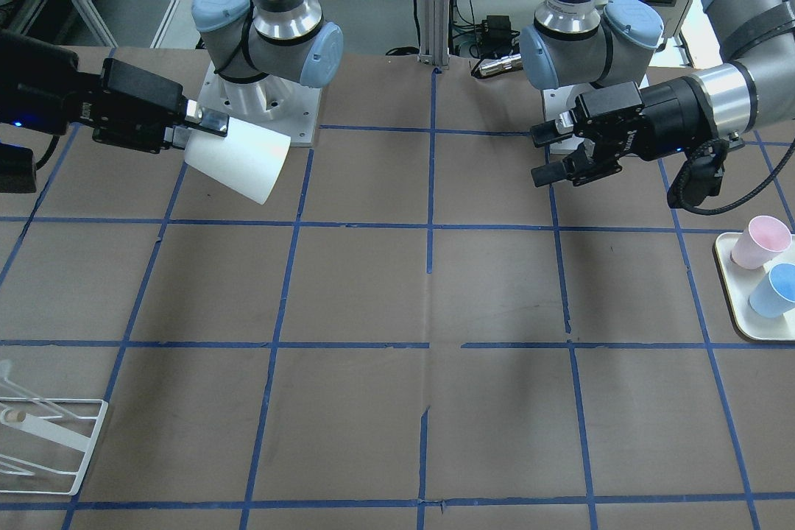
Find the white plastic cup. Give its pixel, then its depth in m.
(249, 159), 0.511 m
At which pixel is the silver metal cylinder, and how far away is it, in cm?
(507, 63), 117.6 cm
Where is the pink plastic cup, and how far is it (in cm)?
(763, 238), 93.9 cm
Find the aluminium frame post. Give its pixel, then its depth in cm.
(434, 50), 116.2 cm
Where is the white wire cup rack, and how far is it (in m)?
(44, 444), 0.739 m
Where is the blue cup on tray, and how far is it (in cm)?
(786, 287), 89.4 cm
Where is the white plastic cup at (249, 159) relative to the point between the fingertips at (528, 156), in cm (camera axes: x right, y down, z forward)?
-28.1, 0.9, -3.0
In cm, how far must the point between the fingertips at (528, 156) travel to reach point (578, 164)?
6.5
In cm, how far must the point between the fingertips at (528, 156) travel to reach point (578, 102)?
8.8
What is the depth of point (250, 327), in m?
0.85
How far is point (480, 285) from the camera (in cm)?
90.8
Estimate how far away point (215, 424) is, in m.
0.77
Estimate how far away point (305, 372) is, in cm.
82.6
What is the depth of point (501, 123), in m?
1.10
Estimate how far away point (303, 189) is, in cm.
99.7
